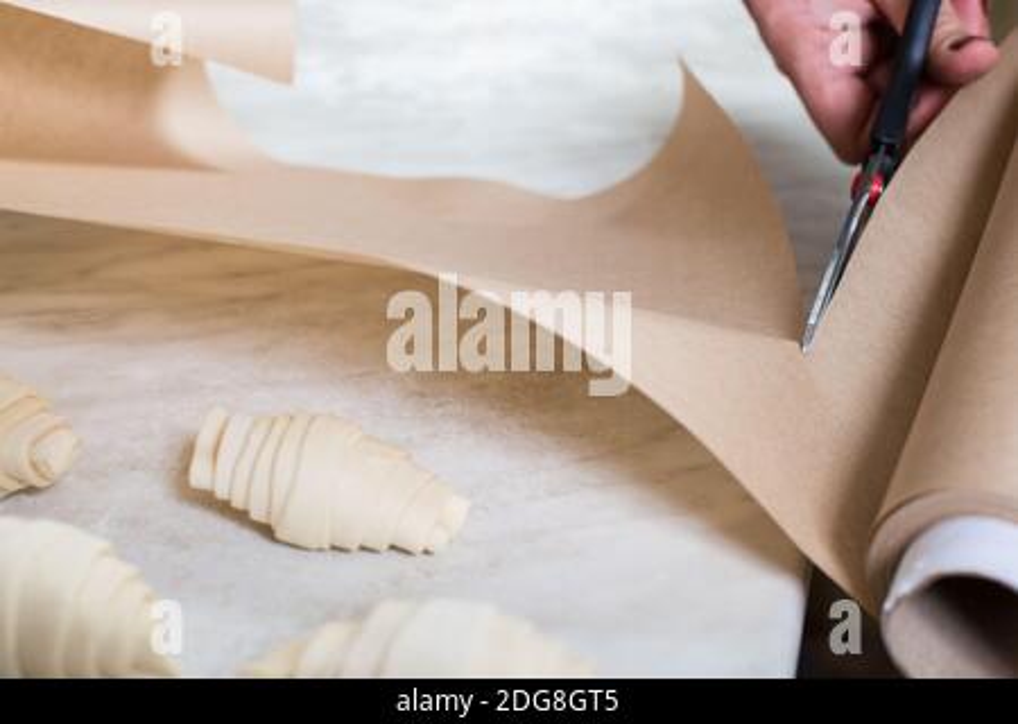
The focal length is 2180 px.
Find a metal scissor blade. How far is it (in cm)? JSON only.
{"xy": [838, 263], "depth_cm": 89.1}
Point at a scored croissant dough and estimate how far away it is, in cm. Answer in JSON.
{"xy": [424, 645], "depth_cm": 72.0}
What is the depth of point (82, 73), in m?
1.06
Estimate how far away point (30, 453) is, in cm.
84.0
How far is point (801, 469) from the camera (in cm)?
81.8
